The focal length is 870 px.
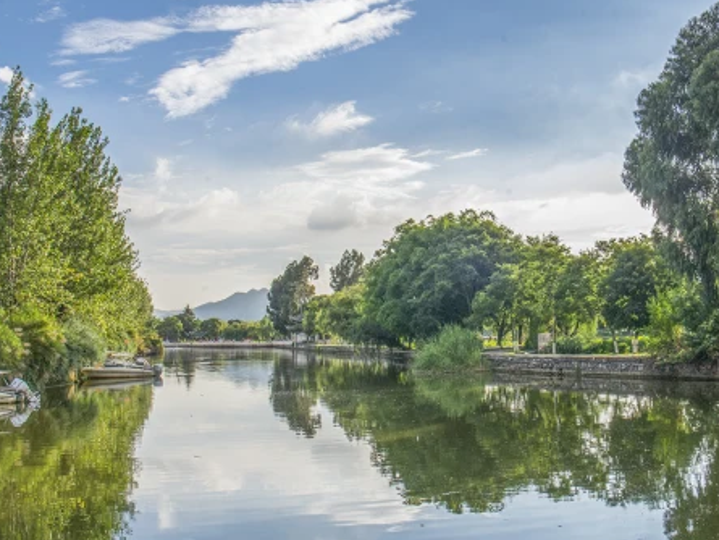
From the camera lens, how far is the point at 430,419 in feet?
76.2

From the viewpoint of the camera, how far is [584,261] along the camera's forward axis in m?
48.7

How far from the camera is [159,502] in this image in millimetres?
12769

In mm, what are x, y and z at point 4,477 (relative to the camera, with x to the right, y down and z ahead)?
(-5663, 3323, 15067)

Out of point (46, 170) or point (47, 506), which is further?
point (46, 170)

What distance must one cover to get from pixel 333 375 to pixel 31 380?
1900cm

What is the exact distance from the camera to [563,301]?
157ft

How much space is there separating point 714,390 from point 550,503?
2143 centimetres

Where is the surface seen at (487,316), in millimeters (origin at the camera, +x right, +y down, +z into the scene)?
(7950, 2844, 53393)

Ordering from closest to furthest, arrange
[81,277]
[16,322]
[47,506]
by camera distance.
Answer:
[47,506]
[16,322]
[81,277]

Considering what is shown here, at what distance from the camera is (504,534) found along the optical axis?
9829 mm

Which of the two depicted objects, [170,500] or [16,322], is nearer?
[170,500]

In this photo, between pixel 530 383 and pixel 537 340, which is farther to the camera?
pixel 537 340

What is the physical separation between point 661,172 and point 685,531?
2504 cm

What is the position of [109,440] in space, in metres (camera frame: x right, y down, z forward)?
(-5.51, 3.78, 20.52)

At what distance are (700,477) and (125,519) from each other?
7.99 meters

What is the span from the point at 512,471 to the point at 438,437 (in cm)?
503

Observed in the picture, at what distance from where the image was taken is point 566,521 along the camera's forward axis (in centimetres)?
1033

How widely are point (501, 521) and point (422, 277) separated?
48.7 metres

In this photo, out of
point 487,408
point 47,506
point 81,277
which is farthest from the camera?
point 81,277

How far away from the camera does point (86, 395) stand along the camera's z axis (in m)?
37.9

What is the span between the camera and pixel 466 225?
61815mm

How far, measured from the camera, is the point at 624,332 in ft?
175
